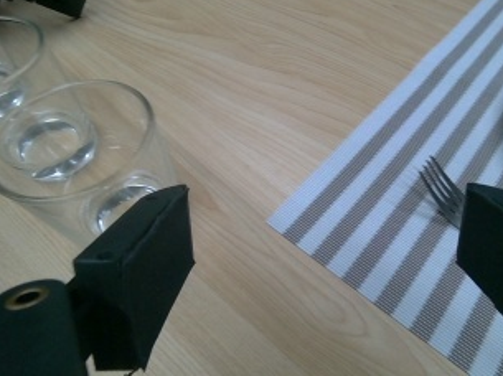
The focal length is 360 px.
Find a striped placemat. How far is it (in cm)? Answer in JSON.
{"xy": [360, 218], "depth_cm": 23.5}
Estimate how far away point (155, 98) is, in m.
0.297
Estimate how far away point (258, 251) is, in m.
0.222
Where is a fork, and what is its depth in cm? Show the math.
Location: (447, 193)
Endpoints: (434, 200), (455, 183)
Apparent span = sqrt((455 - 434)^2 + (200 - 183)^2) = 27 px
Physical span: about 1.8 cm
Distance from the camera = focal length * physical span / apparent span = 360 * 1.8 / 27 = 24.0 cm
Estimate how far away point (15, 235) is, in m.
0.226
